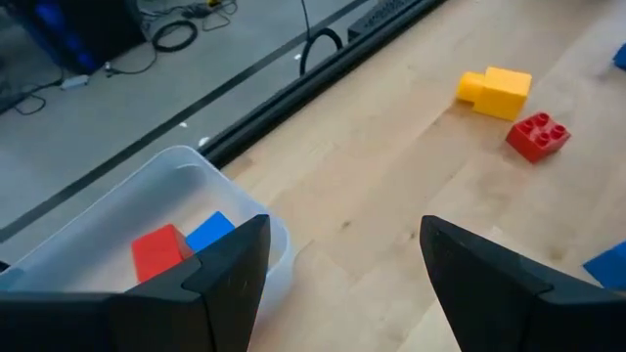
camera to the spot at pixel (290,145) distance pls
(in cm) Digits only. 30.6
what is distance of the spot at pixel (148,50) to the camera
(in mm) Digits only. 1964
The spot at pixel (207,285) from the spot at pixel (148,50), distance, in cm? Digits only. 231.3
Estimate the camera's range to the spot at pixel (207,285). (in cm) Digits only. 6.2
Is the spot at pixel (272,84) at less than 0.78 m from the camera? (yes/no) no
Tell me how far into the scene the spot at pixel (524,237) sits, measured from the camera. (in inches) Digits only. 9.2
